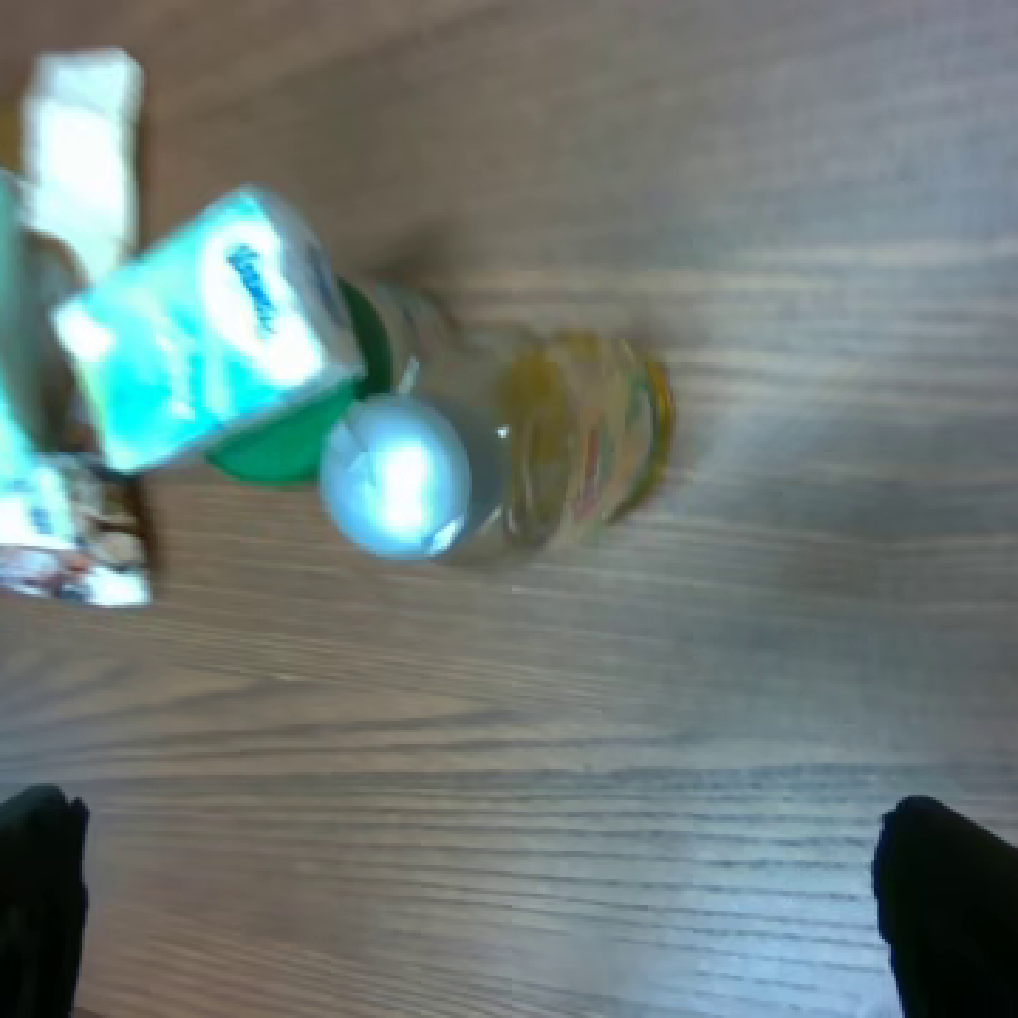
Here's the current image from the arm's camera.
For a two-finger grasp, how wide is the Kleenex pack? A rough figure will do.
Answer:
About 5 centimeters.
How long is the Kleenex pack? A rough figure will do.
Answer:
8 centimeters, roughly.
